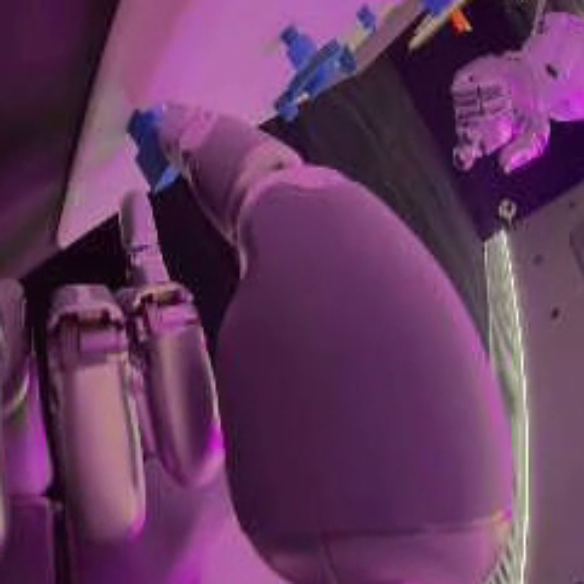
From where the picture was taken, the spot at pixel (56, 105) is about 78 millimetres away.
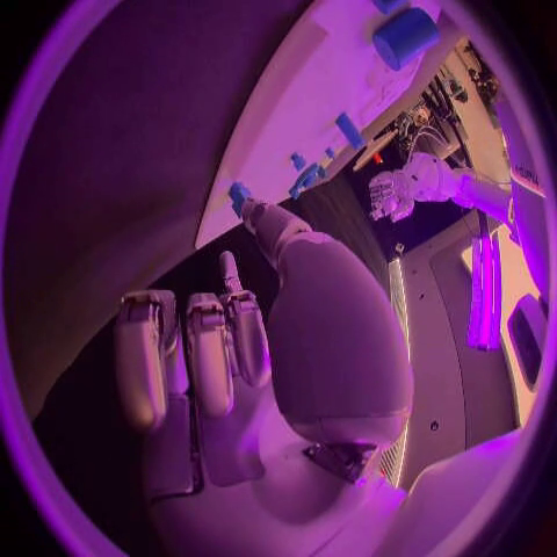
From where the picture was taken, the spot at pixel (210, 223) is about 170 millimetres away.
